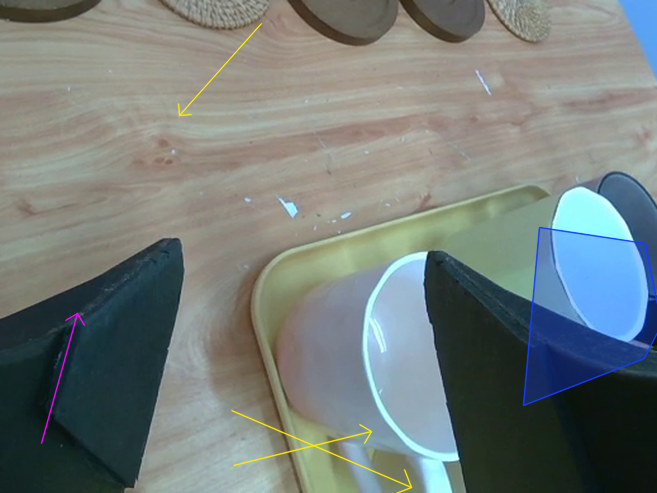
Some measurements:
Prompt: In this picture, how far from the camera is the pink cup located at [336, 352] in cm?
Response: That's 21.3 centimetres.

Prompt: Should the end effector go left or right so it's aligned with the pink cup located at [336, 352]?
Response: It's right for the pink cup located at [336, 352].

